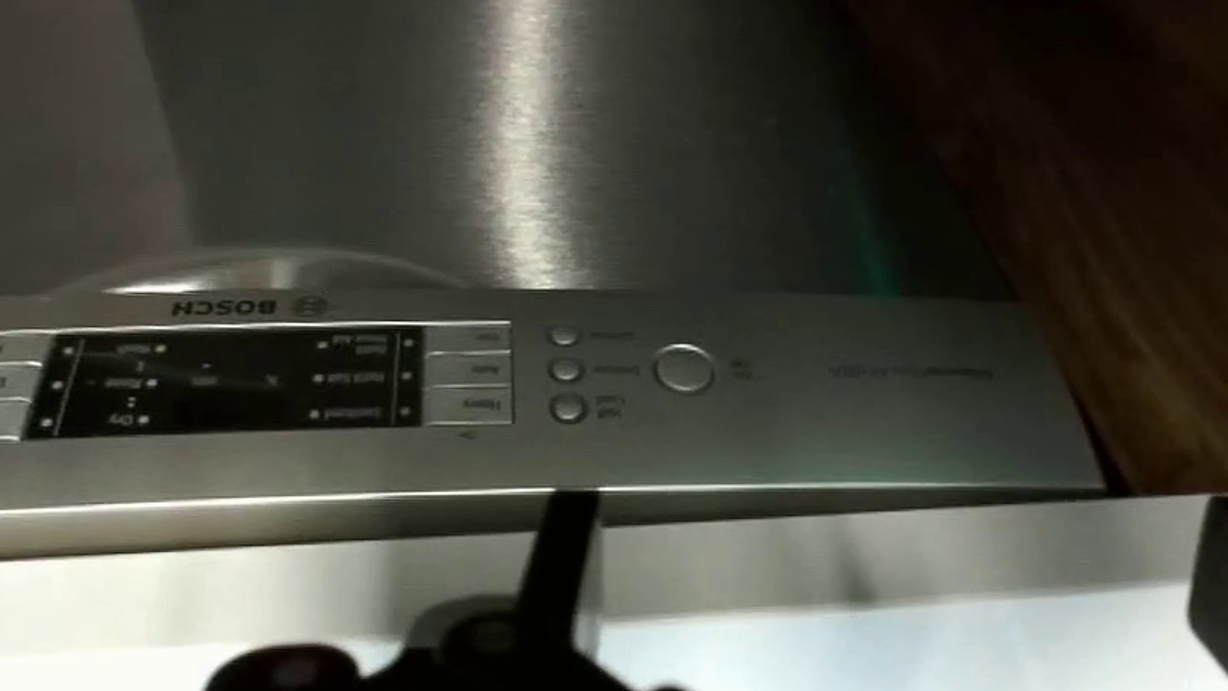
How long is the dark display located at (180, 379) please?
approximately 119mm

